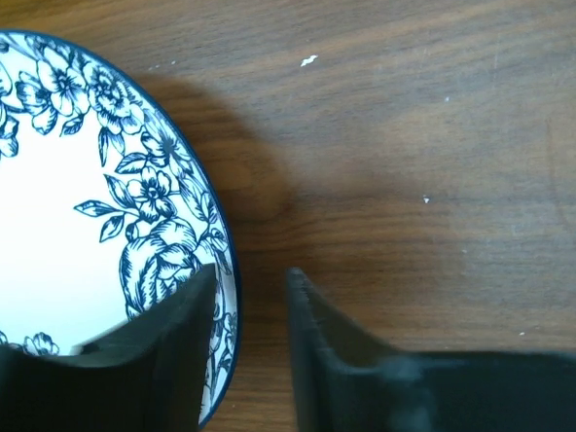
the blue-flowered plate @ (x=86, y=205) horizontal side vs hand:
left
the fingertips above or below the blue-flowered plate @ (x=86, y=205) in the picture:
below
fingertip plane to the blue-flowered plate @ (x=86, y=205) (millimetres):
47
